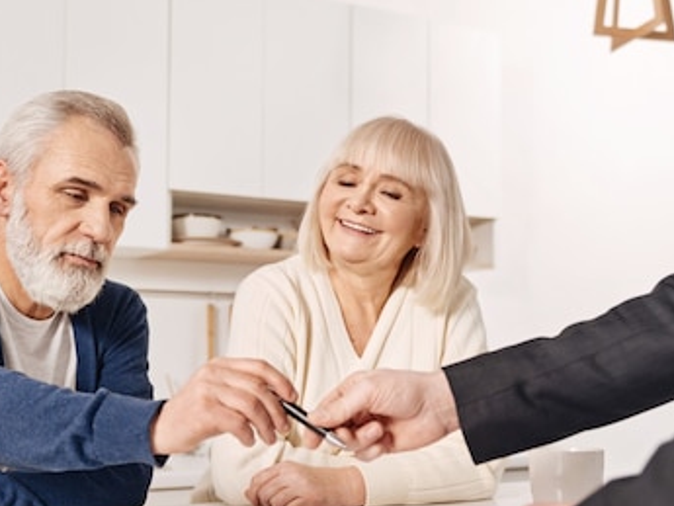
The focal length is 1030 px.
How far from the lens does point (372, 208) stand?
2127 mm

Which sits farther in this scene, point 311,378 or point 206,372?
point 311,378

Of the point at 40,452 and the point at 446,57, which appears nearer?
the point at 40,452

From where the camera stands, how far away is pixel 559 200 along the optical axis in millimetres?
4307

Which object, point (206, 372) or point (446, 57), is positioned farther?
point (446, 57)

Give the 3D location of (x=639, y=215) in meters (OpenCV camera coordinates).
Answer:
(1.27, -0.15, 4.38)

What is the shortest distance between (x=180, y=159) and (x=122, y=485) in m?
1.85

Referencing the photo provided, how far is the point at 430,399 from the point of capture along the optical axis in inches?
46.1

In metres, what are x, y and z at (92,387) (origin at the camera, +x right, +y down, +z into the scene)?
(-0.41, 0.23, 1.70)

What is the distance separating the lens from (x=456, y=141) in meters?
3.81

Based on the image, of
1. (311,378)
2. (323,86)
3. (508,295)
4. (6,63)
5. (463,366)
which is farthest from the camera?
(508,295)

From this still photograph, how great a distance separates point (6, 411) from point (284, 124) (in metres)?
2.35

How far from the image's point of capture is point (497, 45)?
394 cm

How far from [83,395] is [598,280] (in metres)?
3.44

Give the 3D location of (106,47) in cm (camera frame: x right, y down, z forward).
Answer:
(-71, -63, 318)

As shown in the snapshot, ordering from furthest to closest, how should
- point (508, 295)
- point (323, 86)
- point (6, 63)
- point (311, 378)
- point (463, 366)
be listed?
1. point (508, 295)
2. point (323, 86)
3. point (6, 63)
4. point (311, 378)
5. point (463, 366)

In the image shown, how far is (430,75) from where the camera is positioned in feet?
12.4

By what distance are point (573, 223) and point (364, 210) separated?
7.81 feet

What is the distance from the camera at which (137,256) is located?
11.2ft

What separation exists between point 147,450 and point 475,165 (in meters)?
2.87

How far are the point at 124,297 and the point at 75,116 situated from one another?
33cm

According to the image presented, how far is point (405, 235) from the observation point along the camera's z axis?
7.10 ft

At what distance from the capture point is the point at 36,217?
167cm
